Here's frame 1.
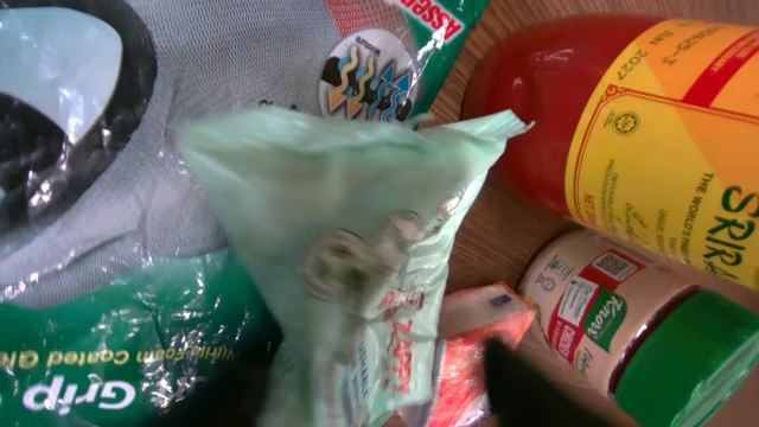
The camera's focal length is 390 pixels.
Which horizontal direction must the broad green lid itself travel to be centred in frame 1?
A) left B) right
A) left
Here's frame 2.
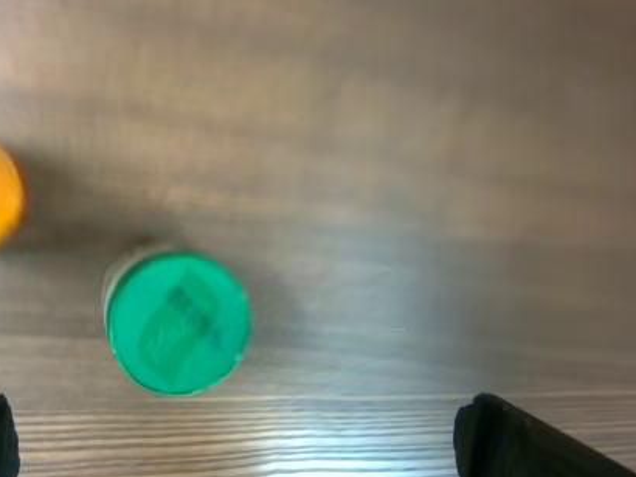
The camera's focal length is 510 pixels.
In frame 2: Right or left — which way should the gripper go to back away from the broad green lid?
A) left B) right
B) right
